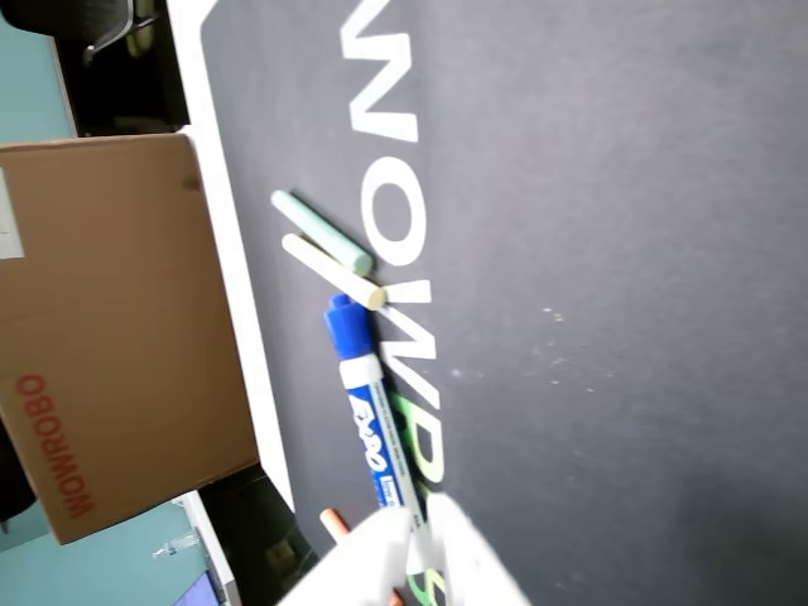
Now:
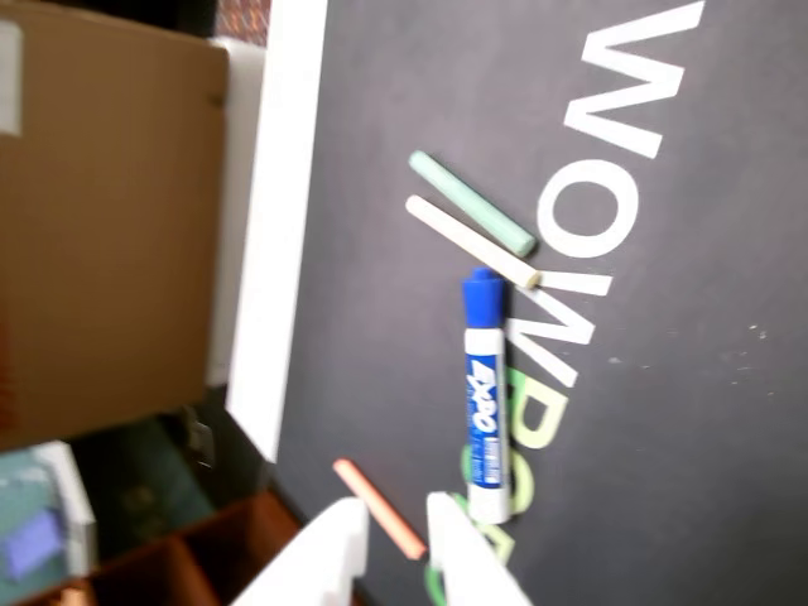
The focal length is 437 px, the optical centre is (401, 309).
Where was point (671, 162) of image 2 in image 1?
[433, 142]
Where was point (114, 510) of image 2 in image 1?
[257, 561]
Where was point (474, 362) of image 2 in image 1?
[350, 397]
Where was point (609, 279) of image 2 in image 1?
[428, 283]
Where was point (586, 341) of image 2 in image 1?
[434, 355]
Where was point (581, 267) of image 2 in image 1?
[408, 274]
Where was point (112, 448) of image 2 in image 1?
[248, 503]
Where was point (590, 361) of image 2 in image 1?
[443, 377]
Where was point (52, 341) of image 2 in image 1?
[103, 430]
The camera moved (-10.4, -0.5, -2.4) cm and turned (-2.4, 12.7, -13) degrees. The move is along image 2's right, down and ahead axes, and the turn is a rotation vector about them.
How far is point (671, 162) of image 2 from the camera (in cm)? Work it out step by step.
Same point in image 1: (433, 142)
Lens distortion: small
Without the rotation = (433, 142) rotated by (2.4, -12.7, 13) degrees = (376, 122)
Parallax in x = 376 - 671 = -295 px
Pixels from centre = 376 - 401 = -25 px
Depth = (focal length * move right - pixels from centre * move ahead) / parallax = (437 * (-10.4) - (-25) * (-2.4)) / (-295) = (-4544.8 - 60) / (-295) = -4604.8 / (-295) = 15.6 cm
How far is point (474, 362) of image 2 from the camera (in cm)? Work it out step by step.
Same point in image 1: (350, 397)
Lens distortion: small
Without the rotation = (350, 397) rotated by (2.4, -12.7, 13) degrees = (231, 357)
Parallax in x = 231 - 474 = -243 px
Pixels from centre = 231 - 401 = -170 px
Depth = (focal length * move right - pixels from centre * move ahead) / parallax = (437 * (-10.4) - (-170) * (-2.4)) / (-243) = (-4544.8 - 408) / (-243) = -4952.8 / (-243) = 20.4 cm
